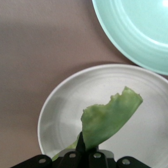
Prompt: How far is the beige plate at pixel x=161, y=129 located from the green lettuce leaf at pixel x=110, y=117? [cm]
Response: ~12 centimeters

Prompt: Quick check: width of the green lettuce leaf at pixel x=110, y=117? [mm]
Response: ~25 millimeters

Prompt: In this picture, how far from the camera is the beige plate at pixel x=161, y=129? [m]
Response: ~0.22 meters

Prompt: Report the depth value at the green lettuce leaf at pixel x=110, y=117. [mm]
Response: ~139 millimeters

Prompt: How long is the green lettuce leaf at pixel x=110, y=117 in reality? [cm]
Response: ~6 centimeters

